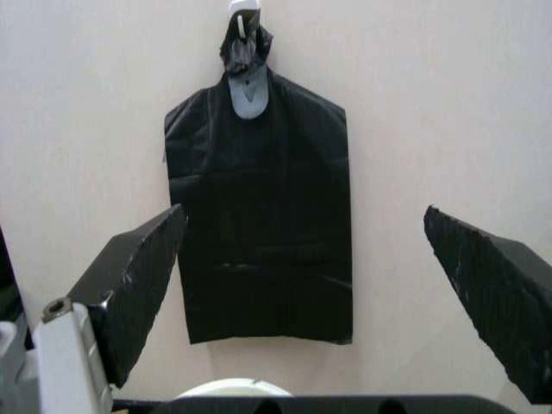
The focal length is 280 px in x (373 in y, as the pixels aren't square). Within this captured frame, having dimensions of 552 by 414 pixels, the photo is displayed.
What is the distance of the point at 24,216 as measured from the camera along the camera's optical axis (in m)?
0.604

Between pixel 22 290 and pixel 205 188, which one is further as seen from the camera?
pixel 22 290

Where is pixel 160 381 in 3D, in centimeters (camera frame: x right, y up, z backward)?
(-26.1, -30.2, -64.4)

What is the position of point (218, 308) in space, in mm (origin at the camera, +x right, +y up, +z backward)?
(-101, -139, -519)

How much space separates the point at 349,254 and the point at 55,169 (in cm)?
59.5

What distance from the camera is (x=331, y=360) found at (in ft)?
1.839

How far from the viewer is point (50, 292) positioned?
0.636 m

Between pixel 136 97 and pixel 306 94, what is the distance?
1.032ft

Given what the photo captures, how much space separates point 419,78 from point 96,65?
0.565m

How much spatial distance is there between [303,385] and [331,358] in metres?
0.079

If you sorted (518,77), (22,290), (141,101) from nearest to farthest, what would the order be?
(518,77), (141,101), (22,290)

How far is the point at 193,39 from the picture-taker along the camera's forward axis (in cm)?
48.1

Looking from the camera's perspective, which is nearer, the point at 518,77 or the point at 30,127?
the point at 518,77

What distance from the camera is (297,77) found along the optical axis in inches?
18.38

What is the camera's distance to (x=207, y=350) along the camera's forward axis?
608mm

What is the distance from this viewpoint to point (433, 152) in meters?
0.454

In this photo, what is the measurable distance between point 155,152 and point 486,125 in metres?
0.566

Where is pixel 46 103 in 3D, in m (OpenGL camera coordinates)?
(-0.445, 0.154, -0.543)

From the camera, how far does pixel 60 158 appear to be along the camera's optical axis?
1.847 feet

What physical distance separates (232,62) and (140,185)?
0.869ft

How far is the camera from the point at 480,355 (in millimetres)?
505

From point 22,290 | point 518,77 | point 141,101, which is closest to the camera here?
point 518,77
